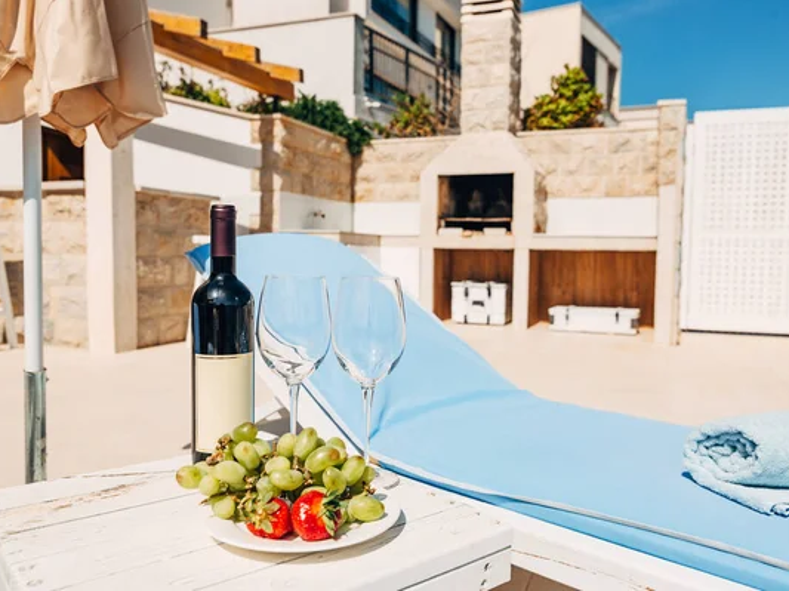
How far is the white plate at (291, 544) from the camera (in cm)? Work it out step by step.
Opposite edges: (210, 536), (402, 511)
Real size ≈ 26.1 cm
Apparent size = √((402 - 210)² + (536 - 511)²) = 194 px
Focal length ≈ 670 px
Depth = focal length · real size / apparent size = 670 · 26.1 / 194 = 90.1 cm
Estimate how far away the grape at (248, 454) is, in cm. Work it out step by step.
Opposite edges: (238, 442), (255, 469)
Real size ≈ 4.6 cm
Apparent size = √((255 - 238)² + (469 - 442)²) = 32 px
Depth = focal length · real size / apparent size = 670 · 4.6 / 32 = 96.3 cm
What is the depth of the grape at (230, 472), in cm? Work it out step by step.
Opposite edges: (212, 467), (245, 483)
Real size ≈ 5.1 cm
Apparent size = √((245 - 212)² + (483 - 467)²) = 37 px
Depth = focal length · real size / apparent size = 670 · 5.1 / 37 = 92.4 cm
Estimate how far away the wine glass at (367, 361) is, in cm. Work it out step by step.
Opposite edges: (377, 275), (377, 488)
Real size ≈ 37.7 cm
Apparent size = 488 - 275 = 213 px
Depth = focal length · real size / apparent size = 670 · 37.7 / 213 = 118.6 cm
